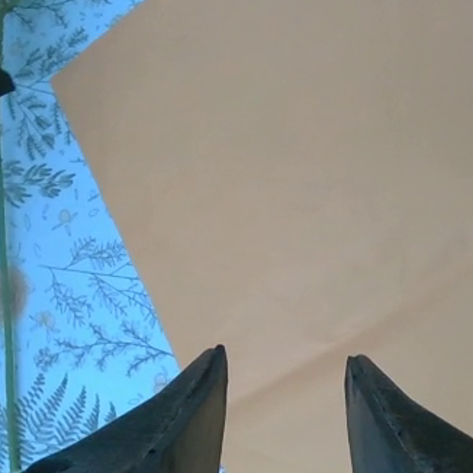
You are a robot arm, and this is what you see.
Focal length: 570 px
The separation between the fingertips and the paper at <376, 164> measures 22.0 cm.
